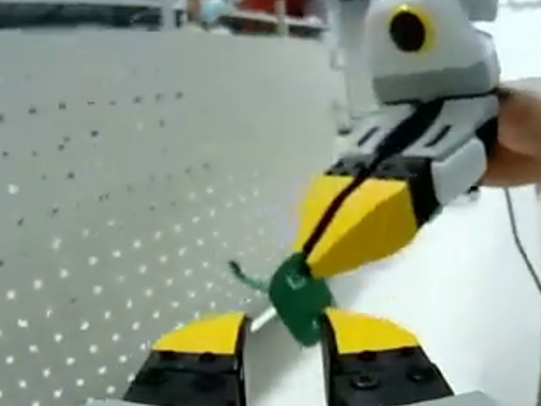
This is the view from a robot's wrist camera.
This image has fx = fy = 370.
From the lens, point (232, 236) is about 434 mm away.
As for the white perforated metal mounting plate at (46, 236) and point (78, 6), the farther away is point (78, 6).
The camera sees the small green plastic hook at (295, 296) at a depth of 135 mm.
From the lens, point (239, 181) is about 434 mm away.
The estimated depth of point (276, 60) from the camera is 467 mm.
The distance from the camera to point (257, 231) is 470 mm.
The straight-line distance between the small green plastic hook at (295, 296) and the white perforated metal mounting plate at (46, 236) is 220 mm.
